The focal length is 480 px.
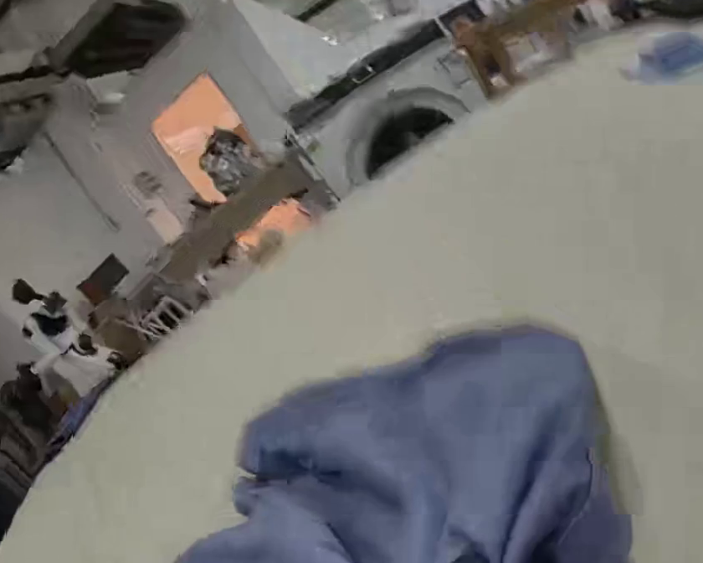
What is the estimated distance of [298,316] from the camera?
0.602 m

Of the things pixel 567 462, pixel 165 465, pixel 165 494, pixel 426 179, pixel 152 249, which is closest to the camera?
pixel 567 462

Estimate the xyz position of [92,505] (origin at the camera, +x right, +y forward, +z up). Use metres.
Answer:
(-0.419, 0.623, -0.307)

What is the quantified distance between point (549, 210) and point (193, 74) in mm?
6977

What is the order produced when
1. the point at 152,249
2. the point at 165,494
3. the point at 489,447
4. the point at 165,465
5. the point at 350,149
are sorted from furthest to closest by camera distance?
the point at 152,249 → the point at 350,149 → the point at 165,465 → the point at 165,494 → the point at 489,447

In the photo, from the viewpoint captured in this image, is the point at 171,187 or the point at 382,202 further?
the point at 171,187

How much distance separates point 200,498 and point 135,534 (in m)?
0.127

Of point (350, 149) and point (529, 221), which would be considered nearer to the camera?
point (529, 221)

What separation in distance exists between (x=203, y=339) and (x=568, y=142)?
2.402ft

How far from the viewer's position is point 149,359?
1.242 metres

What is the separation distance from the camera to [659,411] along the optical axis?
0.164 m

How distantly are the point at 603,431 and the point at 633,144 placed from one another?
32.3 centimetres

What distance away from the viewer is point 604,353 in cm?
21.3

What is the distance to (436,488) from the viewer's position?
155mm

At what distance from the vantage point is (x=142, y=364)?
4.235 ft

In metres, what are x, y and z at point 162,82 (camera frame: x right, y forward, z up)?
(-2.819, 6.316, 2.810)

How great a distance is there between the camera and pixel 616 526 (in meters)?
0.120

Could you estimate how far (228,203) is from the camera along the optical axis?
1.757m

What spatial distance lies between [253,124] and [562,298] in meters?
6.753

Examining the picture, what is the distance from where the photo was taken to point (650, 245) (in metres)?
0.253

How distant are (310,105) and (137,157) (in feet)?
19.868

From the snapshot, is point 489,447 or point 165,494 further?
point 165,494

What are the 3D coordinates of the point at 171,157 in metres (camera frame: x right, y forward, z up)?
(-2.691, 6.705, 1.815)
